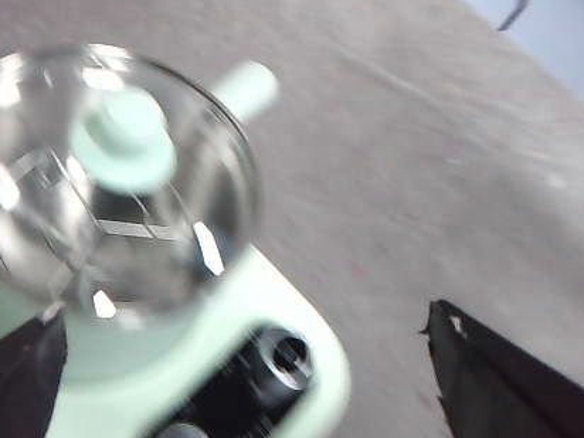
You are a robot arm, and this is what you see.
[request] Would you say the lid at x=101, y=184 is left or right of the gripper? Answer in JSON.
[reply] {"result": "left"}
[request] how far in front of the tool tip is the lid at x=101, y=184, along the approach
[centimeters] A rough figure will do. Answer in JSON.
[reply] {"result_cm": 19}
